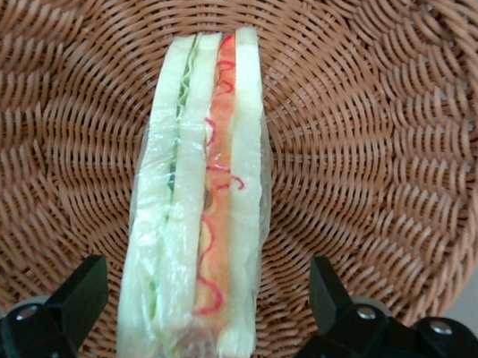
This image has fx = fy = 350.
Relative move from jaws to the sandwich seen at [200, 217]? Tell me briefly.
It's 0cm left, 3cm up and 3cm back.
